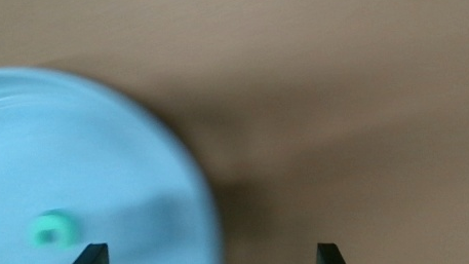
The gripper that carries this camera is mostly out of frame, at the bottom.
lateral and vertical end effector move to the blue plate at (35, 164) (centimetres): left by 10.1, then up by 2.5
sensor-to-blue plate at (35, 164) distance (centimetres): 21.7
